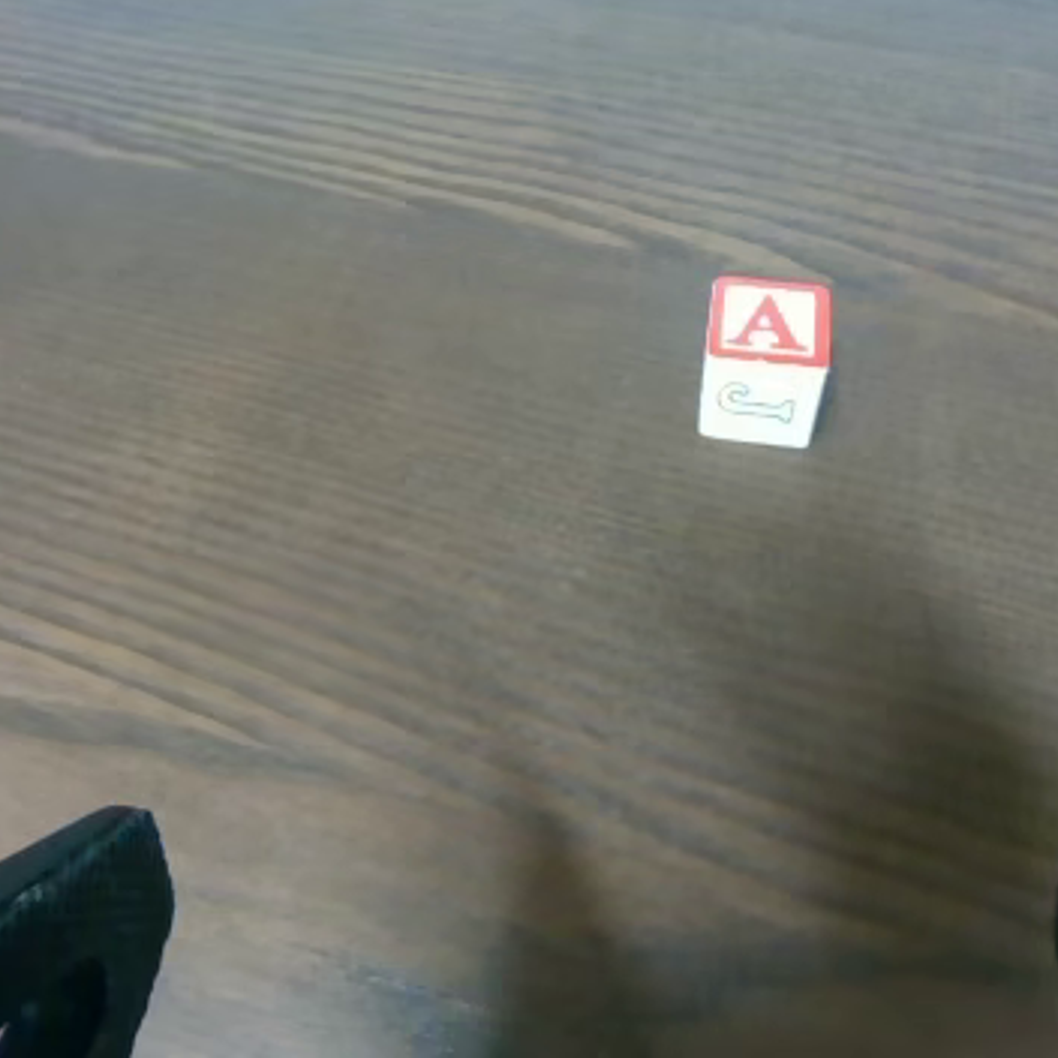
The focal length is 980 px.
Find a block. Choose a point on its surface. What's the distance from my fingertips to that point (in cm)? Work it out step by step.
Where the fingertips would meet: at (595, 864), depth ≈ 9.5 cm
Block: at (767, 335), depth ≈ 24.0 cm
Ahead = object depth - fingertip depth = 24.0 - 9.5 = 14.5 cm
Right of the fingertips ≈ 4.1 cm
Down from the fingertips ≈ -7.9 cm
Distance = √(ahead² + right² + down²) = √(14.5² + 4.1² + (-7.9)²) = 17.0 cm
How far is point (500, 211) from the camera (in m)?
0.319
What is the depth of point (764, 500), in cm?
25.0
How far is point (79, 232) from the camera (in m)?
0.315
